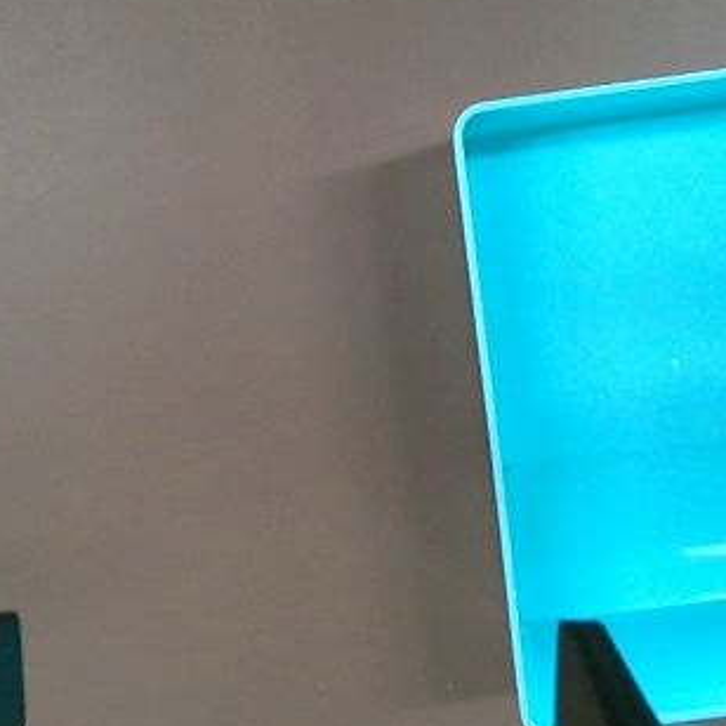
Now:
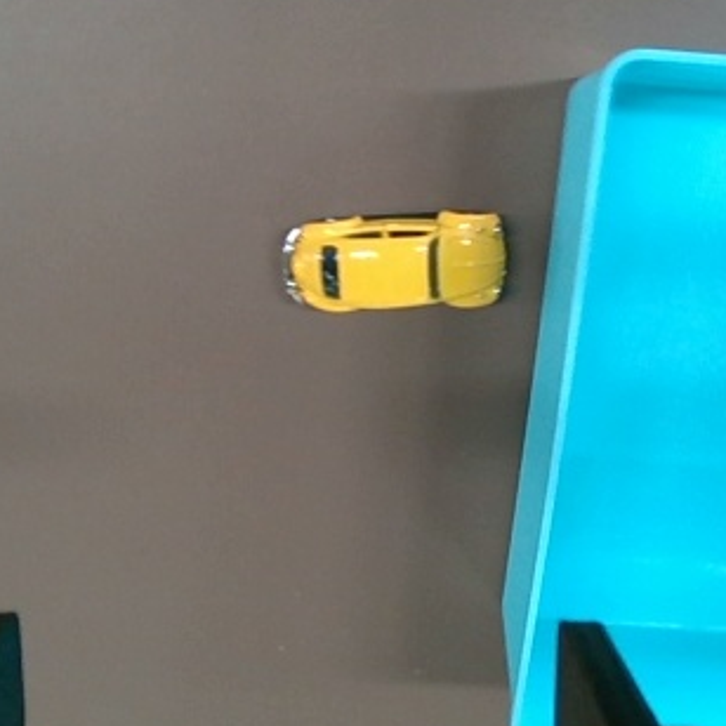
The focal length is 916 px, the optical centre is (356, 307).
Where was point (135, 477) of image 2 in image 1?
[160, 559]
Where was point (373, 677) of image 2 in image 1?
[410, 706]
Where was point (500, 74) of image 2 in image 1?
[397, 147]
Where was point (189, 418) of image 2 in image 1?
[197, 497]
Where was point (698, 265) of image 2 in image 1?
[607, 272]
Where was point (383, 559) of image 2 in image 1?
[393, 593]
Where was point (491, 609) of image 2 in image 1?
[502, 620]
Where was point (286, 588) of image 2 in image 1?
[313, 636]
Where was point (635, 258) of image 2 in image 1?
[550, 277]
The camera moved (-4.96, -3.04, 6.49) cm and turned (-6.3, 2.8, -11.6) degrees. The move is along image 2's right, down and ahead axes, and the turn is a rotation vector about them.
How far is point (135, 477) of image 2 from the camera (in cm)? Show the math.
In image 1: (160, 559)
Lens distortion: small
With the camera's turn undone = (160, 559) rotated by (6.3, -2.8, 11.6) degrees = (81, 408)
Disparity in y = 408 - 477 = -69 px
Pixels from centre = 408 - 307 = 101 px
Depth = (focal length × move down - pixels from centre × move ahead) / disparity = (916 × (-3.04) - 101 × 6.49) / (-69) = (-2784.64 - 655.49) / (-69) = -3440.13 / (-69) = 49.9 cm
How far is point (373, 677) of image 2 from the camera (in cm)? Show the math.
In image 1: (410, 706)
Lens distortion: small
With the camera's turn undone = (410, 706) rotated by (6.3, -2.8, 11.6) degrees = (296, 590)
Disparity in y = 590 - 677 = -87 px
Pixels from centre = 590 - 307 = 283 px
Depth = (focal length × move down - pixels from centre × move ahead) / disparity = (916 × (-3.04) - 283 × 6.49) / (-87) = (-2784.64 - 1836.67) / (-87) = -4621.31 / (-87) = 53.1 cm
